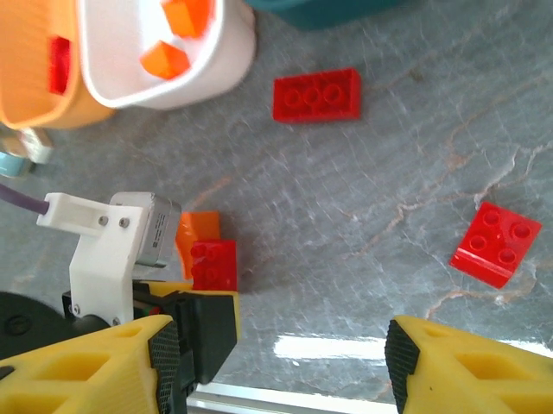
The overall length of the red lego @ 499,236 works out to 44 millimetres.
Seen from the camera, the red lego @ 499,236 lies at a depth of 194 millimetres.
